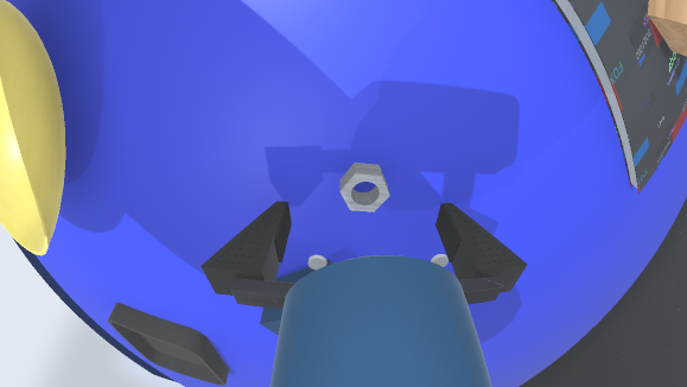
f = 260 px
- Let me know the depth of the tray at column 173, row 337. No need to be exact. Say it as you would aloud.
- twenty-one centimetres
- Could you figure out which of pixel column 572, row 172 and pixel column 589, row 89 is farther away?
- pixel column 572, row 172
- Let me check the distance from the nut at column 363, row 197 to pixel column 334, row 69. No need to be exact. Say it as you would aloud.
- six centimetres
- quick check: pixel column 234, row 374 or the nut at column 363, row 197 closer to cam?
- the nut at column 363, row 197
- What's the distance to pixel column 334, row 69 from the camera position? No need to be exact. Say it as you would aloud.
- nine centimetres
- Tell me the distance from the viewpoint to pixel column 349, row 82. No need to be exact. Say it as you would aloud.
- ten centimetres
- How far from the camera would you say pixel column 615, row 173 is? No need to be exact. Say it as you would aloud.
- twelve centimetres
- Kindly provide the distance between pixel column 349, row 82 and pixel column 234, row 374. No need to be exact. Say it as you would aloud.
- forty-three centimetres
